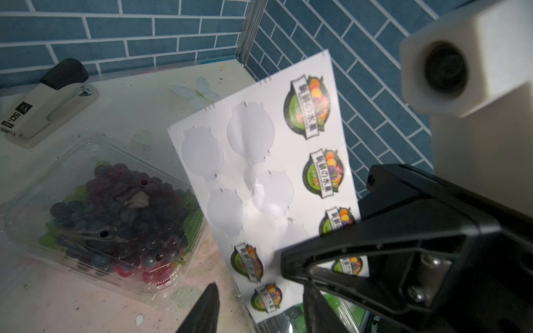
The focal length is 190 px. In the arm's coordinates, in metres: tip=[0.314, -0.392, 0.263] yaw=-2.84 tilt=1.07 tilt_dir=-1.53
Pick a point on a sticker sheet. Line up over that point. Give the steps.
Sticker sheet: pixel (259, 161)
Going straight down, the gripper lands at: (248, 286)
Gap right in the image ≈ -0.015 m (measured in the arm's xy plane; from this camera angle, the point appears right of the landing spot)
Gap up in the image ≈ 0.047 m
Image right, in the arm's axes = (cos(yaw), sin(yaw)) = (cos(-2.84), sin(-2.84)) = (-0.955, -0.297)
Image up, in the arm's axes = (-sin(yaw), cos(yaw)) = (0.297, -0.955)
Move = gap right × image right + gap up × image up = -0.015 × (-0.955, -0.297) + 0.047 × (0.297, -0.955) = (0.028, -0.040) m
Target = tip + move = (0.314, -0.392) + (0.028, -0.040) = (0.342, -0.432) m
Length of the move = √(0.028² + (-0.040)²) = 0.049 m
Lined up to begin with (within 0.02 m)? 0.049 ≥ 0.02, so no
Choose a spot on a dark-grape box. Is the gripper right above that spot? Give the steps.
Dark-grape box: pixel (115, 201)
Going straight down, the gripper lands at: (248, 286)
Gap right in the image ≈ -0.118 m
Gap up in the image ≈ 0.092 m
Image right, in the arm's axes = (cos(yaw), sin(yaw)) = (cos(-2.84), sin(-2.84)) = (-0.955, -0.297)
Image up, in the arm's axes = (-sin(yaw), cos(yaw)) = (0.297, -0.955)
Move = gap right × image right + gap up × image up = -0.118 × (-0.955, -0.297) + 0.092 × (0.297, -0.955) = (0.140, -0.053) m
Target = tip + move = (0.314, -0.392) + (0.140, -0.053) = (0.454, -0.445) m
Length of the move = √(0.140² + (-0.053)²) = 0.150 m
Lined up (within 0.02 m)? 0.150 ≥ 0.02, so no
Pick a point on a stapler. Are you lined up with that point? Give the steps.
Stapler: pixel (49, 101)
Going straight down, the gripper lands at: (248, 286)
Gap right in the image ≈ -0.261 m
Gap up in the image ≈ 0.242 m
Image right, in the arm's axes = (cos(yaw), sin(yaw)) = (cos(-2.84), sin(-2.84)) = (-0.955, -0.297)
Image up, in the arm's axes = (-sin(yaw), cos(yaw)) = (0.297, -0.955)
Move = gap right × image right + gap up × image up = -0.261 × (-0.955, -0.297) + 0.242 × (0.297, -0.955) = (0.321, -0.154) m
Target = tip + move = (0.314, -0.392) + (0.321, -0.154) = (0.635, -0.546) m
Length of the move = √(0.321² + (-0.154)²) = 0.356 m
Lined up (within 0.02 m)? 0.356 ≥ 0.02, so no
